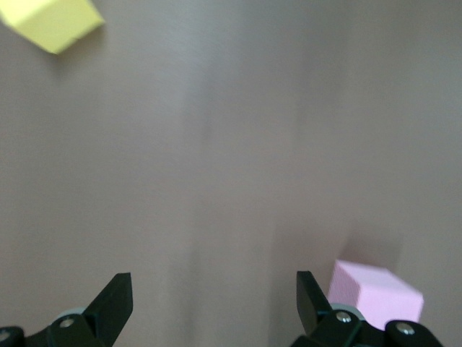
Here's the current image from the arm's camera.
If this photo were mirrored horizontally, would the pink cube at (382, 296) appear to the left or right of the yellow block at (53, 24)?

left

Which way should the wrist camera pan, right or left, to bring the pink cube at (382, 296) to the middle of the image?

right

